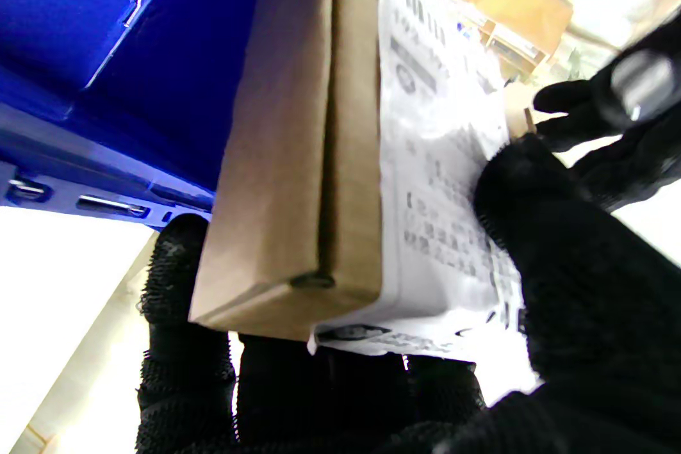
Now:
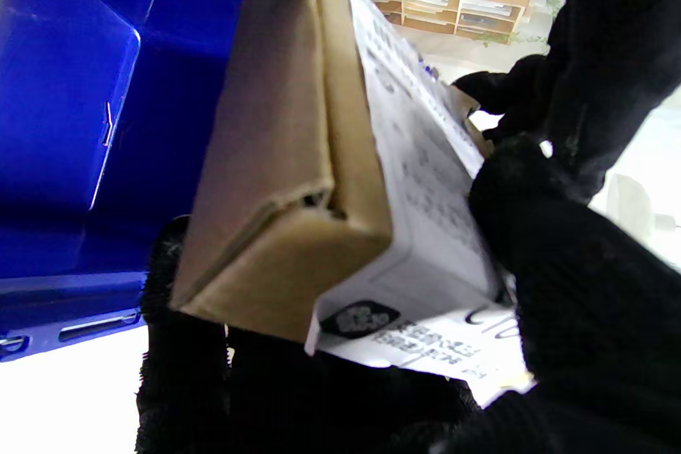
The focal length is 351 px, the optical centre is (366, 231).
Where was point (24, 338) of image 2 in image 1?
[45, 189]
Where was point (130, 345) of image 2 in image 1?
[73, 245]
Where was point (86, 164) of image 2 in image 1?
[98, 36]
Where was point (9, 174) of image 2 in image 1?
[16, 13]
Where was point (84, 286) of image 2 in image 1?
[103, 160]
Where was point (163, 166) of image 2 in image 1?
[181, 70]
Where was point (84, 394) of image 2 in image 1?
[8, 281]
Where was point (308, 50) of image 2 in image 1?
moved
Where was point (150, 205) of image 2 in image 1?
[154, 106]
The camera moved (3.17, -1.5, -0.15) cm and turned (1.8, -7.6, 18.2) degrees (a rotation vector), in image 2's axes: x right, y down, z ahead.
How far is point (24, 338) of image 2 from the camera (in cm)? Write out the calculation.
In image 1: (45, 189)
Lens distortion: too large to triangulate
Depth by eye ≈ 10.2 cm
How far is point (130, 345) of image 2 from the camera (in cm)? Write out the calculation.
In image 1: (73, 245)
Lens distortion: small
With the camera's turn undone = (73, 245) rotated by (-1.8, 7.6, -18.2) degrees = (161, 330)
Parallax in x = 161 - 130 = 31 px
Pixels from centre = 161 - 366 = -205 px
Depth = (focal length · move right - pixels from centre · move ahead) / parallax = (351 · 3.17 - (-205) · (-0.15)) / 31 = (1112.67 - 30.75) / 31 = 1081.92 / 31 = 34.9 cm
